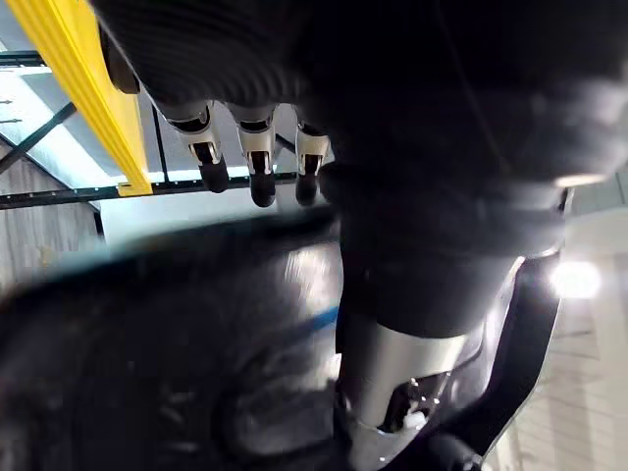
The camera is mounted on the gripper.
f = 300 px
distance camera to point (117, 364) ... 12.4 centimetres
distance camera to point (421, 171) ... 6.4 centimetres
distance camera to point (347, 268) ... 8.5 centimetres
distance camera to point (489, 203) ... 6.3 centimetres
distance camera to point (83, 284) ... 11.1 centimetres
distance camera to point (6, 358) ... 10.5 centimetres
